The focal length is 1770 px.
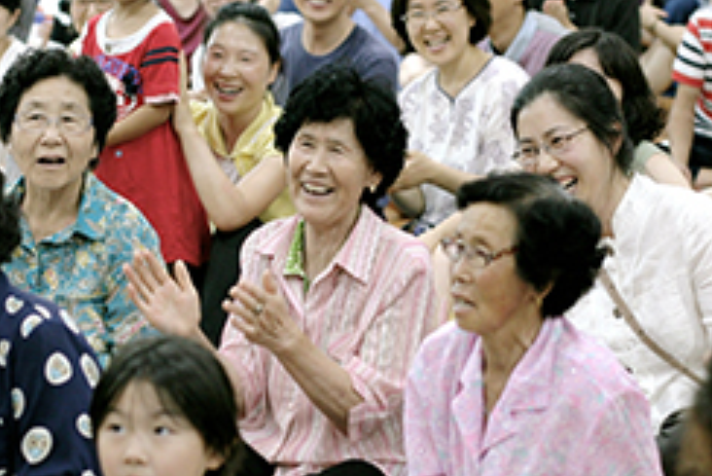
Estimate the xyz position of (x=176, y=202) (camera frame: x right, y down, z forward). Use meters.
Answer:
(-0.47, -0.09, 4.64)

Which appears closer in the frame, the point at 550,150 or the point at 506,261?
the point at 506,261

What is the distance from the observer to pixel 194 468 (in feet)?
8.76

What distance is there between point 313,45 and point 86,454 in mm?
2658

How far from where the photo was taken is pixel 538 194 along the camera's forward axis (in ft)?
9.82

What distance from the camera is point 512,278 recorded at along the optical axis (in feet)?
9.77

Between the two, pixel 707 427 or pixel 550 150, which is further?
pixel 550 150

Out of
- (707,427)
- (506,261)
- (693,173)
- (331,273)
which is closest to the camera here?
(707,427)

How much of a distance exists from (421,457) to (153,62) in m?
2.11

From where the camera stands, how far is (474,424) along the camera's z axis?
3033 millimetres

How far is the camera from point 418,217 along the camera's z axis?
5248 millimetres

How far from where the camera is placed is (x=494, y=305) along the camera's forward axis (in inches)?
117

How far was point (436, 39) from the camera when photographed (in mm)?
5053

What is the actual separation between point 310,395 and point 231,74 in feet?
4.61

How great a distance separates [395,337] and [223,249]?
1000 millimetres

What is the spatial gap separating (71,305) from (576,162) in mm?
1115

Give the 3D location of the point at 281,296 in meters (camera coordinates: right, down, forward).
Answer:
(-0.15, 0.12, 3.61)

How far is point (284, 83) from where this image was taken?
5467 millimetres

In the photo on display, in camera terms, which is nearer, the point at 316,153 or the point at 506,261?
the point at 506,261

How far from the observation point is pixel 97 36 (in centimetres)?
526

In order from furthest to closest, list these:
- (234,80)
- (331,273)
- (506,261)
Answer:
(234,80) → (331,273) → (506,261)

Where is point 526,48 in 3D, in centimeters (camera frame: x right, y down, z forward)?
(56, -62, 593)

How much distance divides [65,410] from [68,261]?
0.87 meters
